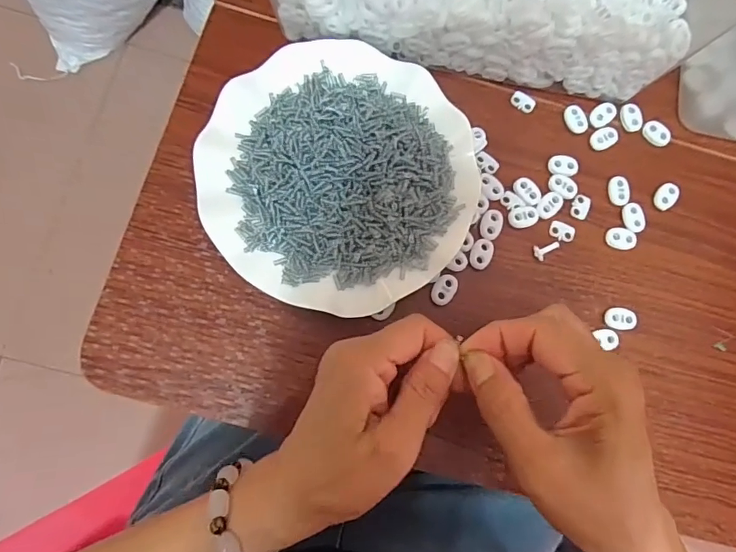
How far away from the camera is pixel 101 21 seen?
844 millimetres

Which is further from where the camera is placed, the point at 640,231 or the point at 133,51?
the point at 133,51

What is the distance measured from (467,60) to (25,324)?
1.009 metres

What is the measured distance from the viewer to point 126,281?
1.074 feet

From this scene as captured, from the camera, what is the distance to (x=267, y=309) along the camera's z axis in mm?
329

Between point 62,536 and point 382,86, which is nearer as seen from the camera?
point 382,86

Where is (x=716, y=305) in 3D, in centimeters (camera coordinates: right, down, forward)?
(26.6, 2.3, 34.2)

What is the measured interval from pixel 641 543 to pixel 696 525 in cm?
16.5

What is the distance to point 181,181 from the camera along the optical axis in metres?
0.346

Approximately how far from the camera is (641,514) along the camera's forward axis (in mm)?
201

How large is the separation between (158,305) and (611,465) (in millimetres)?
284

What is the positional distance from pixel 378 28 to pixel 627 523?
32.4cm

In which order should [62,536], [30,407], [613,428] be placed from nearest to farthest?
[613,428] → [62,536] → [30,407]

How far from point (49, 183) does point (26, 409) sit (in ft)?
1.465

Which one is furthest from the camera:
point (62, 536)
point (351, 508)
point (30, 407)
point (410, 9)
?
point (30, 407)

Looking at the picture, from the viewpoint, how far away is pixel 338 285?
31.3 cm

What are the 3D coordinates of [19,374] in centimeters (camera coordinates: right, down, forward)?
(-60.5, 17.1, 86.5)

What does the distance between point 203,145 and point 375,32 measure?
0.141 meters

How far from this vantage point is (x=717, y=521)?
12.35 inches

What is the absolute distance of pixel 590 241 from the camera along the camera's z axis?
341 millimetres

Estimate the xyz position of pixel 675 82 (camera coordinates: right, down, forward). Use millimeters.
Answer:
(249, -156, 365)

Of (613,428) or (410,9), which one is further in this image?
(410,9)

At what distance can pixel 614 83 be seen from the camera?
349 millimetres
